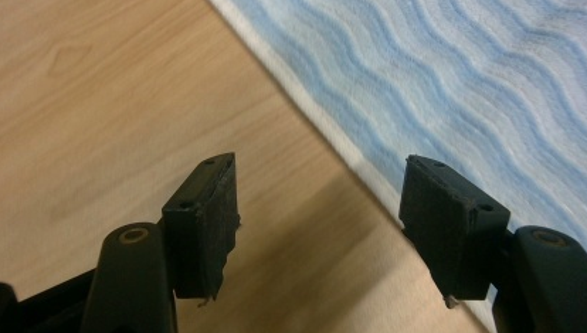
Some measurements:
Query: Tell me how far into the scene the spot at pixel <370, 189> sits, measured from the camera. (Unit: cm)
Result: The camera is 12.7 cm from the spot at pixel <370, 189>.
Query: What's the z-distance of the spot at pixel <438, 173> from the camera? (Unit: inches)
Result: Estimated at 3.3 in.
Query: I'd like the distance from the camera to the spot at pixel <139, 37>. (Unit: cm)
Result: Approximately 14.2 cm.
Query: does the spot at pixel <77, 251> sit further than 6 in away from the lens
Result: No.
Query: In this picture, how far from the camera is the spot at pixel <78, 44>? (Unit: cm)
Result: Roughly 14.1 cm from the viewpoint.
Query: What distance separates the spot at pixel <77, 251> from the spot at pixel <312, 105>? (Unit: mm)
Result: They're about 112 mm apart.
